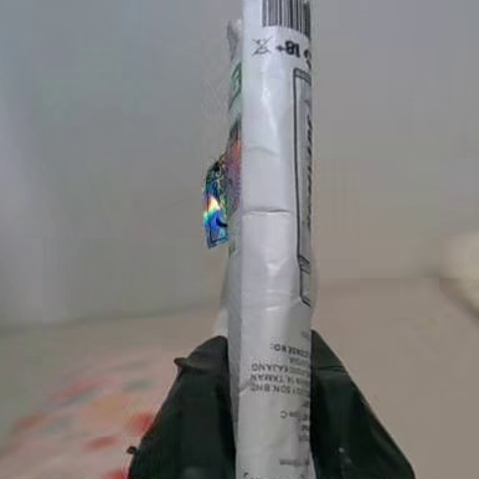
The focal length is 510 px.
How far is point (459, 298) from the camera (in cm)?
88.0
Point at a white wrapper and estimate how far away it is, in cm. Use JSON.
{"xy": [268, 284], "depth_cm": 7.8}
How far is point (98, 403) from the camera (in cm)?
59.9
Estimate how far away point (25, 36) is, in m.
0.867
